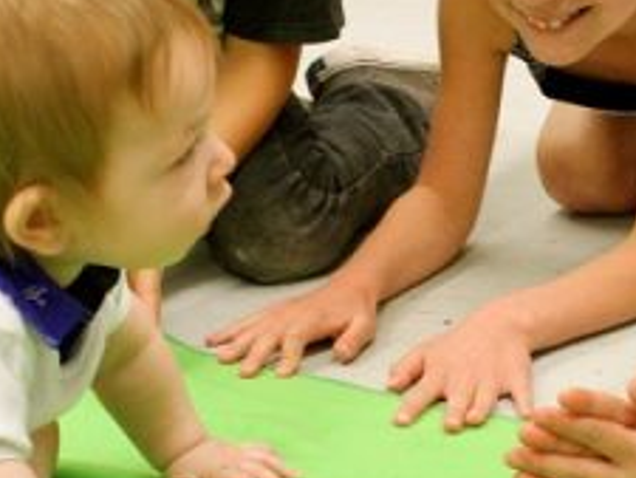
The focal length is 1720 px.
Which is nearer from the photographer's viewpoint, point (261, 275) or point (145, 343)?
point (145, 343)

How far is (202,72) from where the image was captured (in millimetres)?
863

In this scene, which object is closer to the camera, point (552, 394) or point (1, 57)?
point (1, 57)

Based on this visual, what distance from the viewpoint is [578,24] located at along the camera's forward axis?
1.29m

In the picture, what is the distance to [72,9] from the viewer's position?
82 centimetres

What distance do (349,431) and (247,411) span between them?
80 millimetres

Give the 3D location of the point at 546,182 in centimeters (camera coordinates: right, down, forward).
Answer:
(22, -5, 163)

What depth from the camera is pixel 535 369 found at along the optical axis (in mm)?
1264

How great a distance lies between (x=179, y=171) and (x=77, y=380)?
0.14 m

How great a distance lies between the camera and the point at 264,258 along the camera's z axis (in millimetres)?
1454

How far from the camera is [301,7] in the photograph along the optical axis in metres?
1.47

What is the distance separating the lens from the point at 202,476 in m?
1.06

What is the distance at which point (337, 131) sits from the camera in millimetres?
1564

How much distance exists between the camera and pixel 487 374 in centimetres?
120

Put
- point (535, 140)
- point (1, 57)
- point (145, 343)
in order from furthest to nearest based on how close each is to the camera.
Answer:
point (535, 140)
point (145, 343)
point (1, 57)

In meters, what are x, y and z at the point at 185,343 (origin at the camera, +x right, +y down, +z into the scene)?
(-0.10, 0.08, 1.33)

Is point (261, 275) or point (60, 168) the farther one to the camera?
point (261, 275)

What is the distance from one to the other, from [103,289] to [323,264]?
1.91 feet

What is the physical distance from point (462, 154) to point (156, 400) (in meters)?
0.49

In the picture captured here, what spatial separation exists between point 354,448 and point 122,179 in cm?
35

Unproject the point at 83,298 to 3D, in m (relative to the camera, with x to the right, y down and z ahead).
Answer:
(-0.12, 0.03, 0.90)

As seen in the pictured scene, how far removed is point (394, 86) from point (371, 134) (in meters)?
0.13

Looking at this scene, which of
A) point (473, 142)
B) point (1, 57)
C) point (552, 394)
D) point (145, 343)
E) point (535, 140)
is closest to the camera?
point (1, 57)
